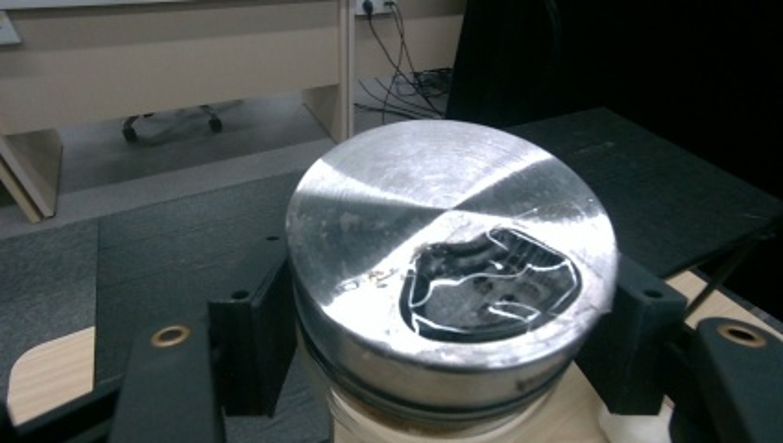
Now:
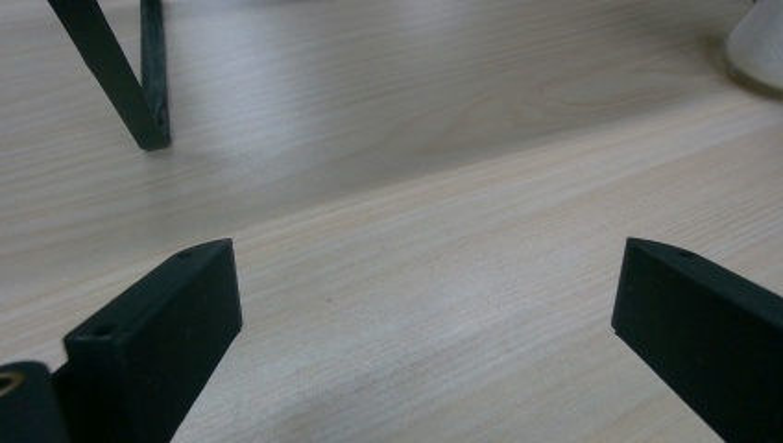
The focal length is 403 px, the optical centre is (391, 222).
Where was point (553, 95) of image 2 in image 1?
out of view
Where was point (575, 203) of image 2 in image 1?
out of view
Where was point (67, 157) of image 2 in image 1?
out of view
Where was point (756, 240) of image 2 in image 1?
out of view
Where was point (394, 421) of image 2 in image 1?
out of view
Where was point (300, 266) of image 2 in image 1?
out of view
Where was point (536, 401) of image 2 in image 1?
out of view
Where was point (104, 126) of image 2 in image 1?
out of view
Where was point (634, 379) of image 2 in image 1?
out of view
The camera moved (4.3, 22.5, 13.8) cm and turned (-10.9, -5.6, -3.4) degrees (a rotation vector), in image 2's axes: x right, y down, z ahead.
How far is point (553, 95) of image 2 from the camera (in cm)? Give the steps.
Match in image 1: out of view, so can't triangulate
Depth ≈ 23.1 cm
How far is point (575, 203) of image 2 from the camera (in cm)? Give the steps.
Match in image 1: out of view, so can't triangulate
Depth ≈ 18.0 cm
